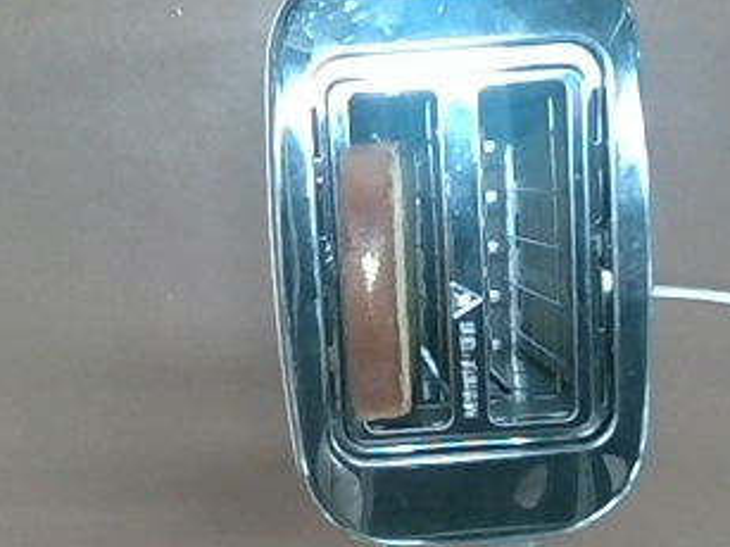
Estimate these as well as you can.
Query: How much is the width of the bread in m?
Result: The bread: about 0.023m.
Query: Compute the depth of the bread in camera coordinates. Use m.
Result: Roughly 0.325m.
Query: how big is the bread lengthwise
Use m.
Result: Best guess, 0.103m.
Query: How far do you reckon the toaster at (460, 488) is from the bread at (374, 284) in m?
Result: Estimated: 0.112m.
